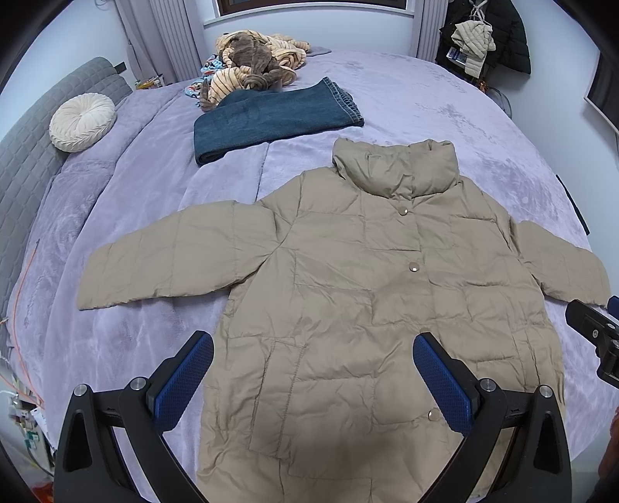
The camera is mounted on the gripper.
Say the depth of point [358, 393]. Around 23.8 centimeters
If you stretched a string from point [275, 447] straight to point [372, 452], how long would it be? Around 11.3 centimeters
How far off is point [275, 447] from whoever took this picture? Around 21.8 centimeters
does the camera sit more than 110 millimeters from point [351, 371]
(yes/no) Yes
